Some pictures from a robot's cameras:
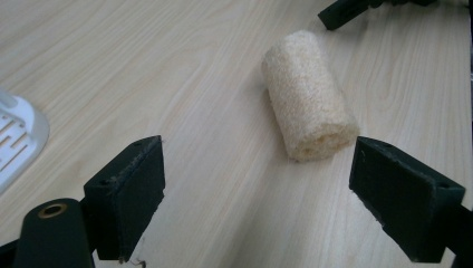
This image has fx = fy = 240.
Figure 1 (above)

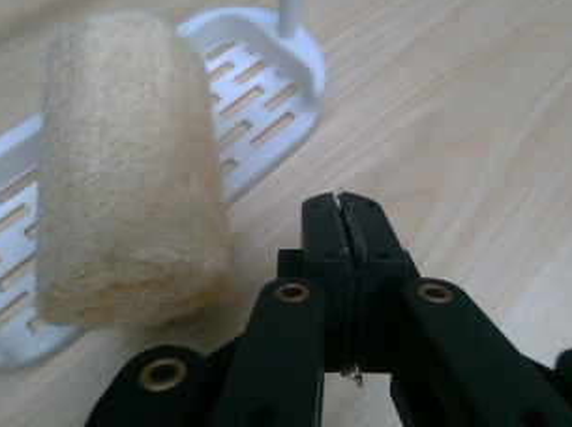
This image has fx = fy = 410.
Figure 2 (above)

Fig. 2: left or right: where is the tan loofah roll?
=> left
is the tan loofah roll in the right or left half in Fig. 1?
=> right
